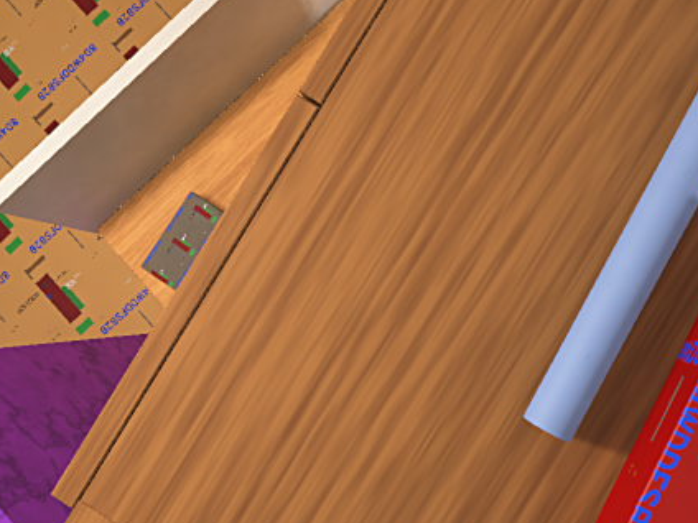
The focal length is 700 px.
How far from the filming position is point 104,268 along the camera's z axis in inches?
77.73

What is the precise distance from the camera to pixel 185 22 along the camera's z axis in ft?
2.718

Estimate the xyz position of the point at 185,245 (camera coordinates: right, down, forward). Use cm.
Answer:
(-23.1, -2.1, 101.2)

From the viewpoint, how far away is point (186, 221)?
3.327ft

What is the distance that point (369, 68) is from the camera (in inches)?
14.15

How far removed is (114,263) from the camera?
1.972 metres

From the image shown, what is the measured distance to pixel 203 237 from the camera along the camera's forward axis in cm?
101.0

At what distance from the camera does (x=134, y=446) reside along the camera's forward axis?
362 millimetres

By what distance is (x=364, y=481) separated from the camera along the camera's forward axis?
1.137ft

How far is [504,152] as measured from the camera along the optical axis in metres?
0.349

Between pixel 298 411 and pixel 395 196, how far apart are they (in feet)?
0.392

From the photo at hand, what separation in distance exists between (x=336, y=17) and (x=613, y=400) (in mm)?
834

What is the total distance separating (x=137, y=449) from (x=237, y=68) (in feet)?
2.385

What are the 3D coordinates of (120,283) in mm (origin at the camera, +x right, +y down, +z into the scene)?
(-624, 63, 1966)

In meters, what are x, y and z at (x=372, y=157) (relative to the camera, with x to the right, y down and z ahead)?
(0.012, -0.053, 0.356)
